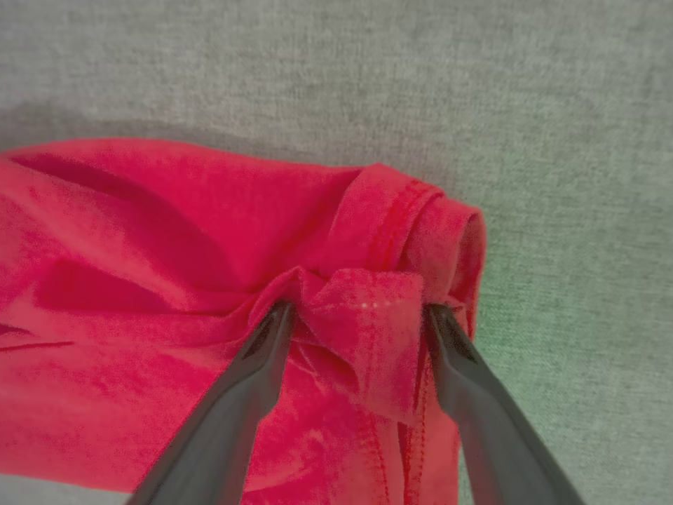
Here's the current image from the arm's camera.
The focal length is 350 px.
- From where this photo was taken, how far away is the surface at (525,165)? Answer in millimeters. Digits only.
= 88
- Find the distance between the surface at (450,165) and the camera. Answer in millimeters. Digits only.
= 92
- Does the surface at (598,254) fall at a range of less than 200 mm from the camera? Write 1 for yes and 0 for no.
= 1
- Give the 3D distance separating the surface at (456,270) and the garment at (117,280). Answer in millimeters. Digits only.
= 98
